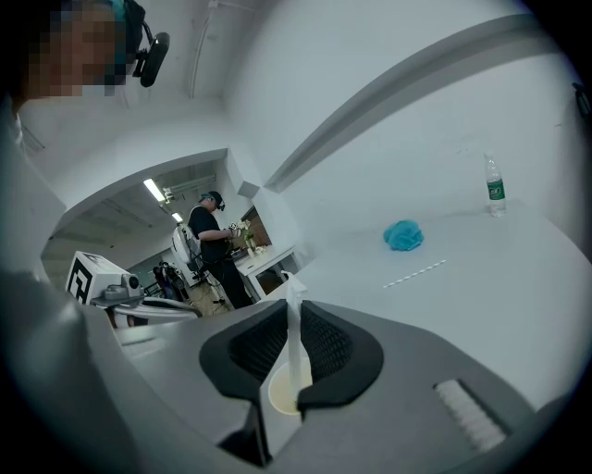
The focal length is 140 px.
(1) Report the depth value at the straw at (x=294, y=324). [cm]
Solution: approximately 10 cm
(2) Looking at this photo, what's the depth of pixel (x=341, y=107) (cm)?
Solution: approximately 59 cm
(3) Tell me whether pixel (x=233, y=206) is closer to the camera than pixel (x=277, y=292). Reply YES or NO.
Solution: NO
